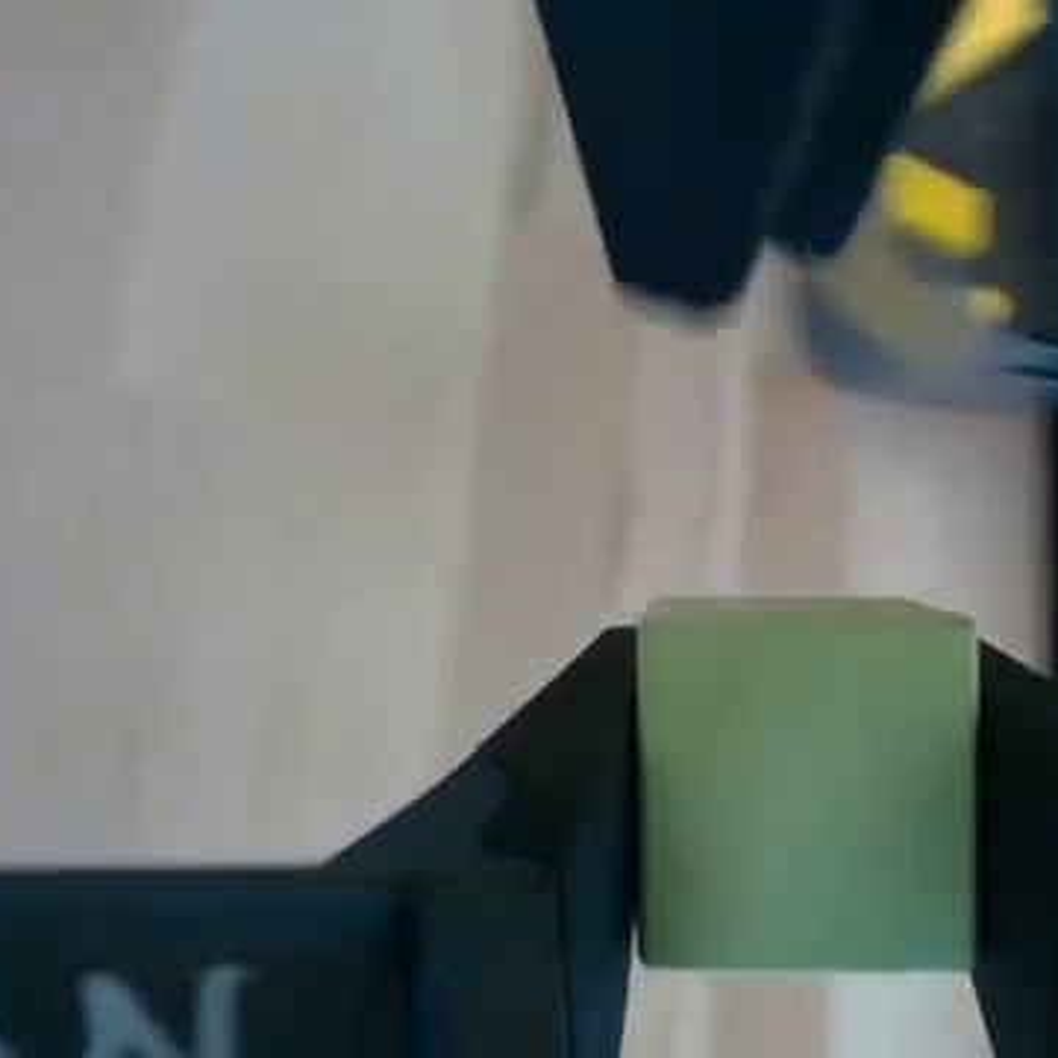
Question: Depth comparison between the light green block at column 803, row 692 and the yellow block at column 936, row 204: which is farther?
A. the light green block B. the yellow block
Answer: B

Question: How wide must the gripper open to fit around the light green block at column 803, row 692?
A. 19 mm B. 29 mm C. 44 mm D. 13 mm
Answer: B

